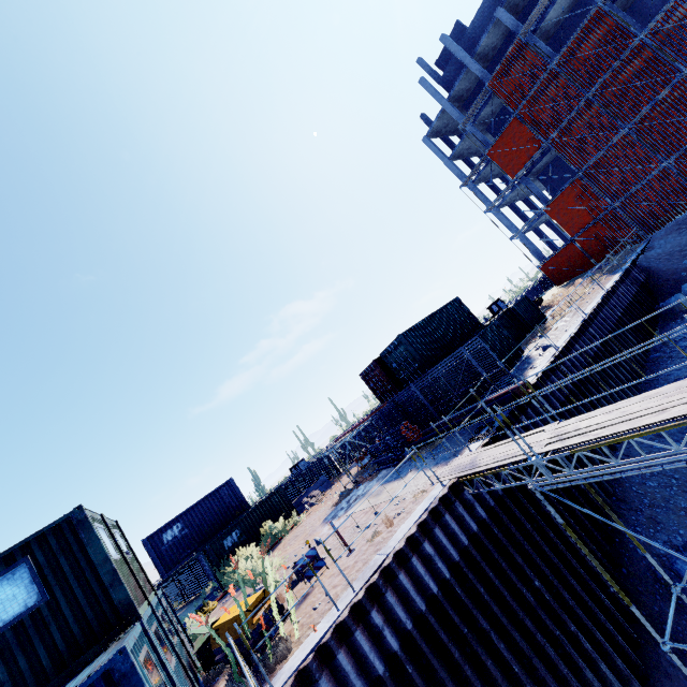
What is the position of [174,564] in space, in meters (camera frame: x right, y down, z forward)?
(-10.14, 13.24, 20.61)

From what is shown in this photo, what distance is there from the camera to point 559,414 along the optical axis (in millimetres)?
13016

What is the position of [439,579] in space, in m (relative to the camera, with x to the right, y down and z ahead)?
(2.37, 5.81, 8.47)

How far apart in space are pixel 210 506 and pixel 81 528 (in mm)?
17679

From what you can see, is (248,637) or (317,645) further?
(248,637)

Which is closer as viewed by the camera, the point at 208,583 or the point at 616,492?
the point at 616,492

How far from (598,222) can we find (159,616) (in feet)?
128

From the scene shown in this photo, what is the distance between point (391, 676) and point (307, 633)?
1961mm

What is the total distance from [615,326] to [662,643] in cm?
1487

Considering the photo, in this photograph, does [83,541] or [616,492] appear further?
[616,492]

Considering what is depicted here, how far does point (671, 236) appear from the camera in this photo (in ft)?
80.1

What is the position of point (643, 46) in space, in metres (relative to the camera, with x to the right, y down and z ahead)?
(22.63, -22.38, 25.91)

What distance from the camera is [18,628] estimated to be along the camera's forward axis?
6.19 meters

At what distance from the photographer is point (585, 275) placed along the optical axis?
30078 mm

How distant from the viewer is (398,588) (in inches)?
315

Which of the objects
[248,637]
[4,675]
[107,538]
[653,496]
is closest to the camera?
[4,675]

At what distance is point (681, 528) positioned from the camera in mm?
10492

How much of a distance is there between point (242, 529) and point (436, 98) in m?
45.0

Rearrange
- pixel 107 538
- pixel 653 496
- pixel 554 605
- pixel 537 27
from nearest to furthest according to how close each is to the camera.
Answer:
pixel 107 538 < pixel 554 605 < pixel 653 496 < pixel 537 27

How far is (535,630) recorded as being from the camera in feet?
28.2

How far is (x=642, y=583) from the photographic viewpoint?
1015 centimetres

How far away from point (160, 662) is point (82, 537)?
9.42ft

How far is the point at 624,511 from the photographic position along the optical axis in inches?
448
